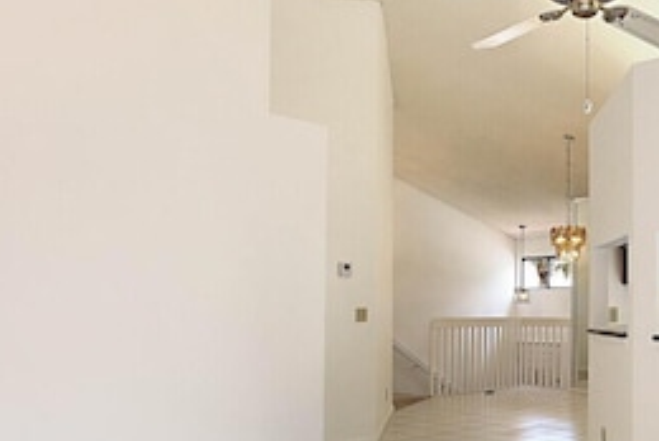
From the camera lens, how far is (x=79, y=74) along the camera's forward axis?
406cm

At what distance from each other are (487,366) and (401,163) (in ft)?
11.6

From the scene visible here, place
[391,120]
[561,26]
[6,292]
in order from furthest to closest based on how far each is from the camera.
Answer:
[391,120]
[561,26]
[6,292]

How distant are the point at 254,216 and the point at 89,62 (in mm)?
1136

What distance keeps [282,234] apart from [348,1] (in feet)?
8.65

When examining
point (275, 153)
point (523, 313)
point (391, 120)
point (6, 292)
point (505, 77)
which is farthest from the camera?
point (523, 313)

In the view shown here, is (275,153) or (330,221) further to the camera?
(330,221)

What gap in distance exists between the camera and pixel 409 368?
11.6 m

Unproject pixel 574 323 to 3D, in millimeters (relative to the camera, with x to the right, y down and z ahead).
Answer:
(3934, 1633, 10612)

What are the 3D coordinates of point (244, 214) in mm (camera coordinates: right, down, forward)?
(-457, -13, 4401)

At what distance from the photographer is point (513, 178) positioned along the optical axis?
1026cm

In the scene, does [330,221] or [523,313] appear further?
[523,313]

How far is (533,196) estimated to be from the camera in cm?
1096

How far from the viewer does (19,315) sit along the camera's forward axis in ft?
12.3

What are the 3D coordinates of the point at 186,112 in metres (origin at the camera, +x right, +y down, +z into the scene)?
(-0.74, -0.57, 4.31)

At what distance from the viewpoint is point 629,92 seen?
406 centimetres

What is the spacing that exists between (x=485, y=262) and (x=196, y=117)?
31.3ft

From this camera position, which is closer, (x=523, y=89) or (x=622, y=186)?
(x=622, y=186)

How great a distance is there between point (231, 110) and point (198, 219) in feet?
2.25

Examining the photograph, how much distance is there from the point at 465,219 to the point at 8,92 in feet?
32.5

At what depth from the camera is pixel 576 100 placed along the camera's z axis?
7.11 metres

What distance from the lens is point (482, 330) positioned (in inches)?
393

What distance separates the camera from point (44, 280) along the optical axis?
3825 millimetres
